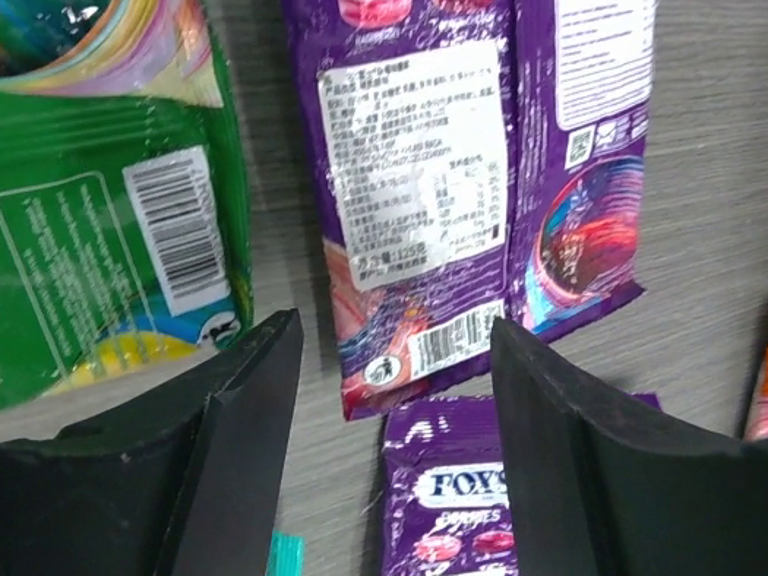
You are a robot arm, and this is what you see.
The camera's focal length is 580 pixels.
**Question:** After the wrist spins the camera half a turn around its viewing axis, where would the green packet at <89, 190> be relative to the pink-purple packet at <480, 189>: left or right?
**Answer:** right

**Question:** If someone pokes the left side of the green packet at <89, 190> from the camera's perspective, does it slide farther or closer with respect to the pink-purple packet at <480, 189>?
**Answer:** closer

